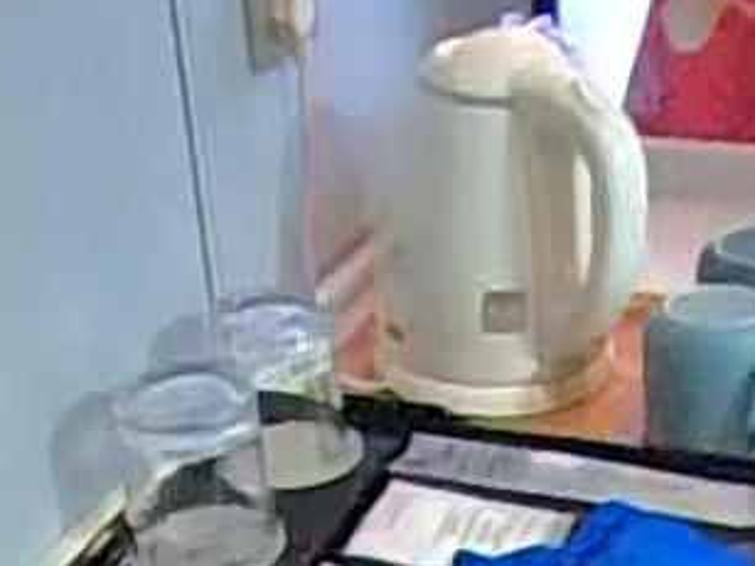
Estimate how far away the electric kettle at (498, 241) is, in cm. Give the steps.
Edges: (526, 19), (503, 417)
Real size ≈ 21.5 cm
Apparent size = √((526 − 503)² + (417 − 19)²) = 399 px
Focal length ≈ 1680 px
Distance from the camera = focal length × real size ÷ apparent size = 1680 × 21.5 ÷ 399 = 90.5 cm
